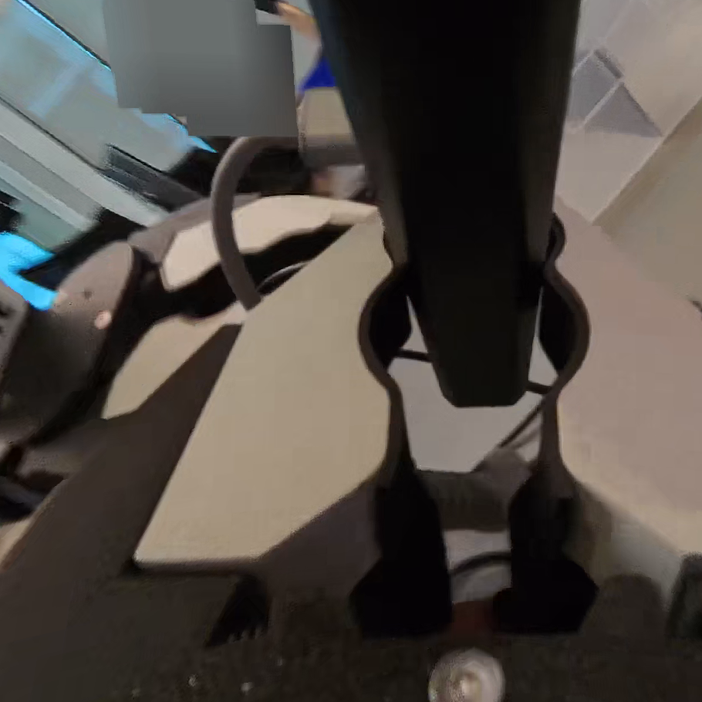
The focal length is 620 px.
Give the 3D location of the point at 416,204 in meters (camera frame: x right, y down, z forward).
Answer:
(0.009, -0.020, 0.079)

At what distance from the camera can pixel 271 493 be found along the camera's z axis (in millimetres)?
76

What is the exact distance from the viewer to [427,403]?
1.323 feet

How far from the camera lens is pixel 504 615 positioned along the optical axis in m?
0.22

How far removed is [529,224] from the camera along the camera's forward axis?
0.270ft

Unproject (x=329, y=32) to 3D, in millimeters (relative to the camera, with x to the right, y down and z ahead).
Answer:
(-2, -30, 55)

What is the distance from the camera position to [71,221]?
5131mm

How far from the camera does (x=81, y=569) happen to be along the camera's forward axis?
73 mm

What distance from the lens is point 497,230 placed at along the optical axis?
0.271ft

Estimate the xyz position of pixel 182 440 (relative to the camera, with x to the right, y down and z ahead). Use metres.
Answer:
(-0.019, 0.010, 0.084)

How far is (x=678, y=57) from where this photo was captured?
1.048 ft

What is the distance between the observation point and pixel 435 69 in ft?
0.18
